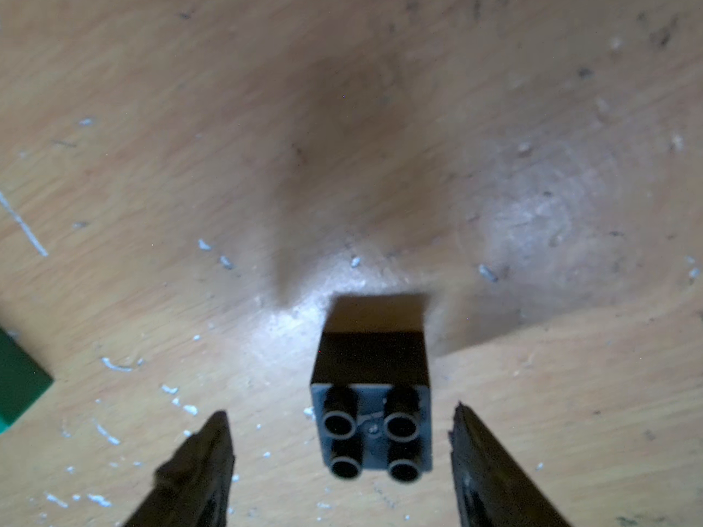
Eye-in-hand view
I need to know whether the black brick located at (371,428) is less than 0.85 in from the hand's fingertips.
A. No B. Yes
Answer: B. Yes
